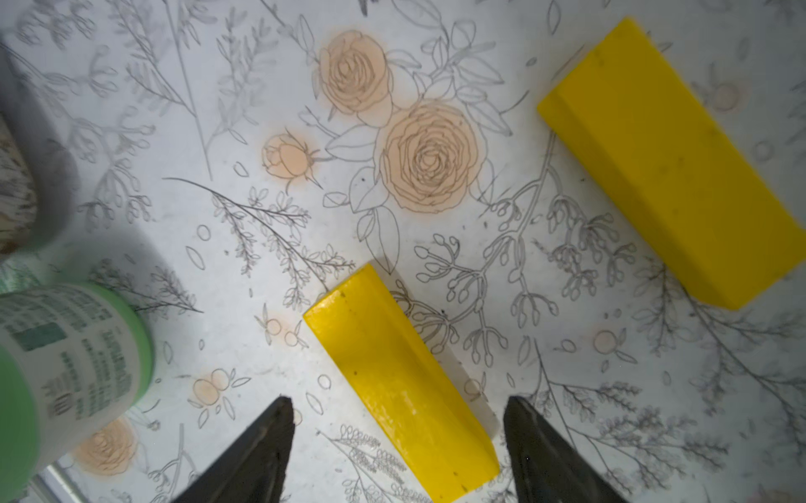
The end effector reaches the green-lidded canister located at [77, 351] with its fingertips after moving 119 mm left, 11 mm up and 13 mm forward.
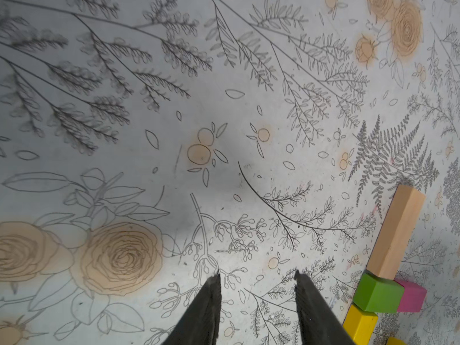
The end effector reaches the pink block located at [411, 302] with its fingertips after moving 185 mm right, 143 mm down and 77 mm forward.
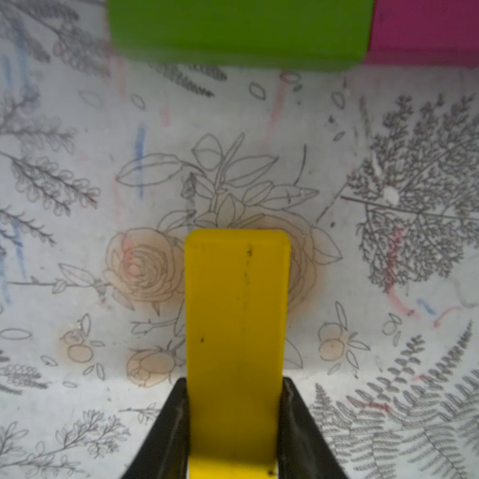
The end effector reaches the green block located at [281, 34] with its fingertips after moving 10 mm right, 100 mm up and 14 mm forward.
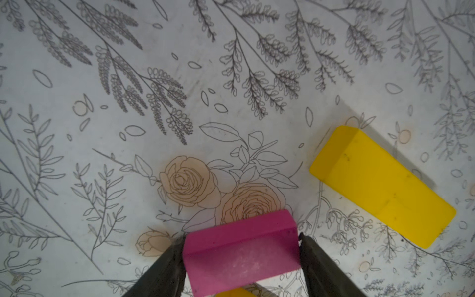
The end effector reaches the yellow block located at [353, 165] with its fingertips after moving 56 mm right, 44 mm up and 8 mm forward.
